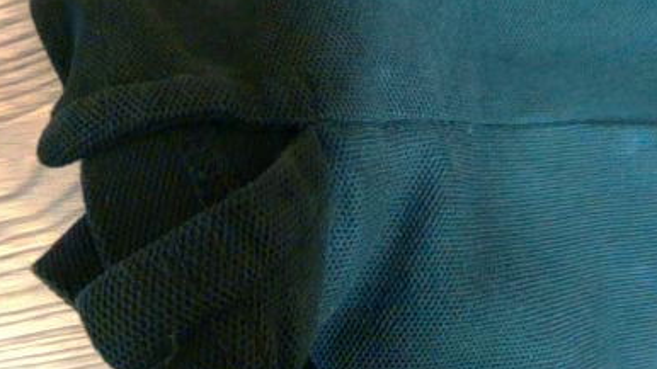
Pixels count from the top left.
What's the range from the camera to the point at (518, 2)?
Roughly 16.6 cm
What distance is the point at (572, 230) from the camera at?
Roughly 17.7 cm
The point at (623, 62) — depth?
Roughly 17.3 cm
